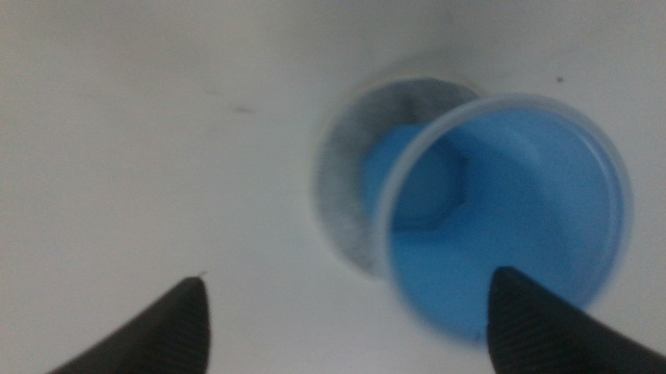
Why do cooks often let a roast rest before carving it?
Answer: Resting helps the meat hold on to its juices when it is cut.
How far does the cup mat at <349, 183> lie from the point of view of this shot in inches? Tell me briefly.
Answer: Approximately 7.8 inches.
how much further is pixel <629, 331> than pixel <528, 45> from the cam
[inches] Answer in a sentence.
Answer: The gap is 1.4 inches.
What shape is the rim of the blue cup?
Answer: Round, like a circle
Estimate how far from the lens pixel <438, 164> is. [inches] Tell me briefly.
Answer: About 7.9 inches from the camera.
What's the distance from my viewpoint to pixel <261, 261> in inches? Answer in a sentence.
Answer: Its depth is about 7.9 inches.
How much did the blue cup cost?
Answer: I can't tell the cup's price from a photo.
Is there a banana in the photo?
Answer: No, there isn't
